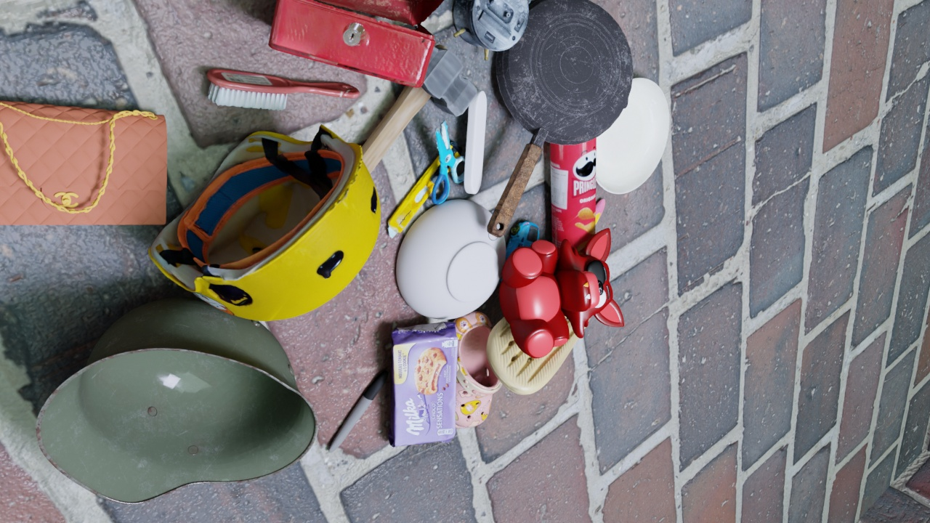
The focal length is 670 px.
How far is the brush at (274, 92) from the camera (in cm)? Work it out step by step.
Edge pixels: (209, 84), (357, 97)
True span across the line of sight ~ 16.1 cm
Span in pixels = sqrt((357 - 209)**2 + (97 - 84)**2) = 149 px
Distance from the camera = focal length * true span / span in pixels = 670 * 16.1 / 149 = 72.4 cm
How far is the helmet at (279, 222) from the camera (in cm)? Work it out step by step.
Edge pixels: (358, 145), (214, 307)
True span across the line of sight ~ 22.0 cm
Span in pixels = sqrt((358 - 214)**2 + (307 - 145)**2) = 217 px
Distance from the camera = focal length * true span / span in pixels = 670 * 22.0 / 217 = 67.9 cm
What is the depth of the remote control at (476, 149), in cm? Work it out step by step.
Edge pixels: (478, 91), (471, 194)
True span across the line of sight ~ 13.7 cm
Span in pixels = sqrt((478 - 471)**2 + (194 - 91)**2) = 103 px
Distance from the camera = focal length * true span / span in pixels = 670 * 13.7 / 103 = 89.1 cm
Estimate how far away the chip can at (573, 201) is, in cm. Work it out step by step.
Edge pixels: (576, 143), (580, 250)
True span across the line of sight ~ 16.2 cm
Span in pixels = sqrt((580 - 576)**2 + (250 - 143)**2) = 107 px
Distance from the camera = focal length * true span / span in pixels = 670 * 16.2 / 107 = 101.4 cm
